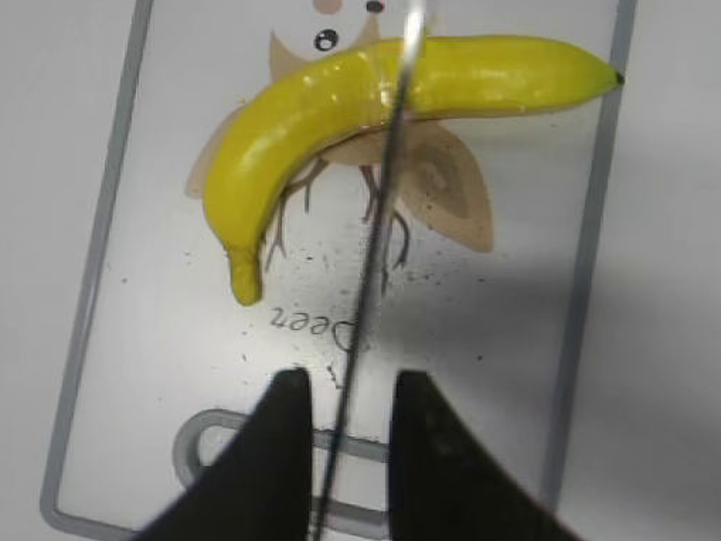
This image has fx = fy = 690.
How far is the surface at <451, 315> to the surface at <310, 190>? Tell me briefly.
approx 8.3 cm

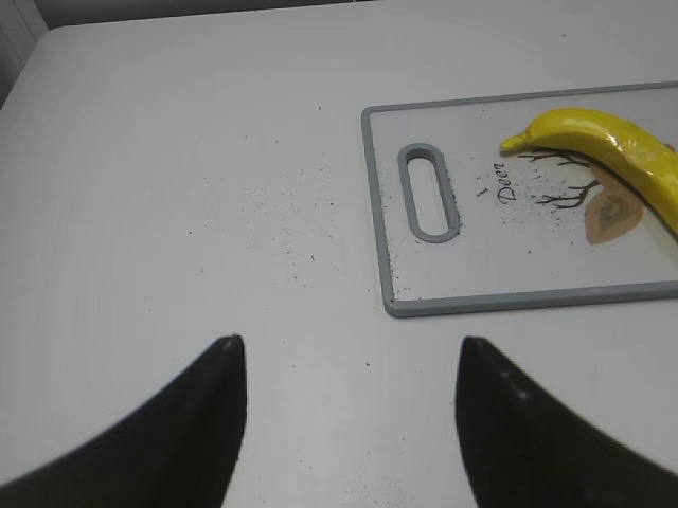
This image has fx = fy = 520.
How far is the surface at <12, 276> to the surface at <57, 96>? Tell me briefly.
approx 22.7 cm

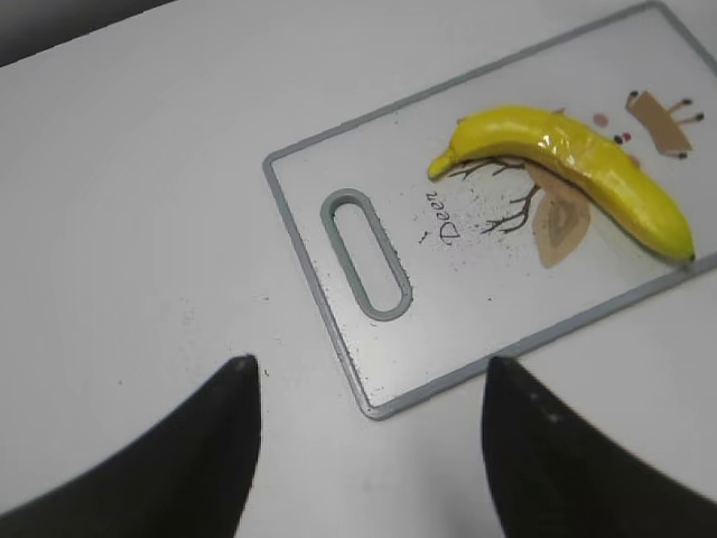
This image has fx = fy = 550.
How far is the surface at <58, 340> to the surface at <333, 330>? Tell me briefly.
approx 20.7 cm

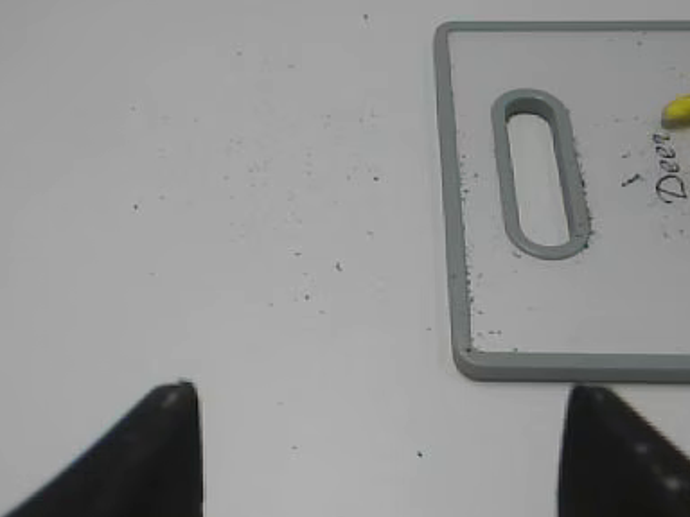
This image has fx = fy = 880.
How far is the surface at <315, 284> to the surface at <572, 367>? Tell me briefly.
approx 11.8 cm

